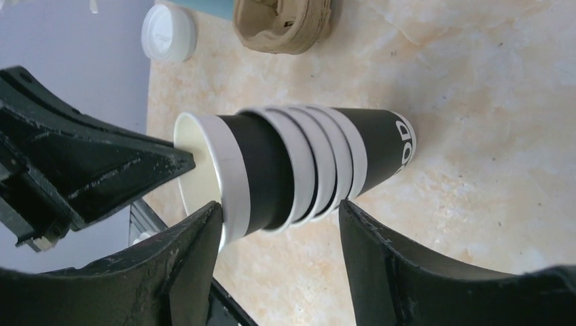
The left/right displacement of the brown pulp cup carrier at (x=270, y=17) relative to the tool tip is 0.6 in left.
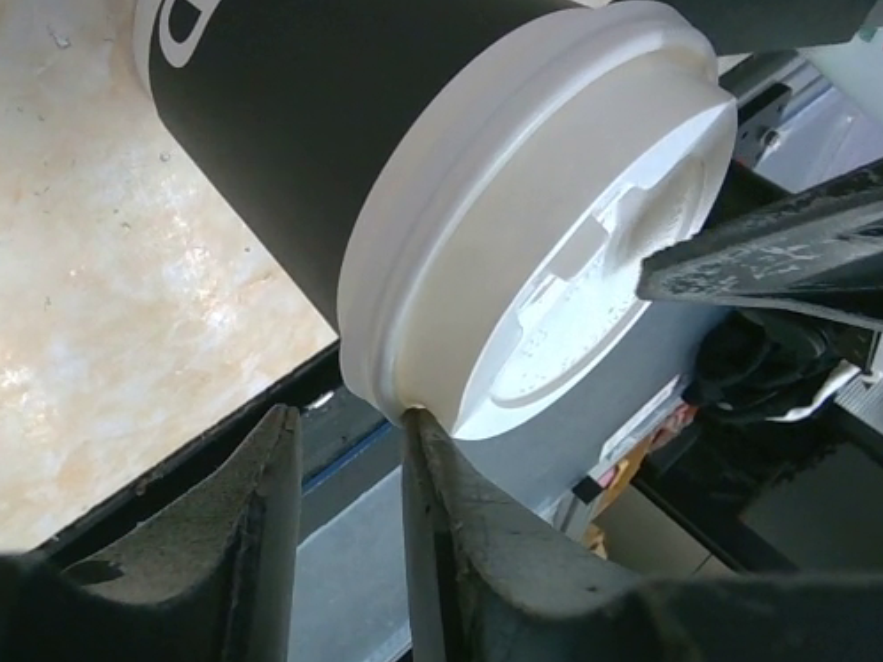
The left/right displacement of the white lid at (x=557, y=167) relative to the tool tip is 1.2 in right.
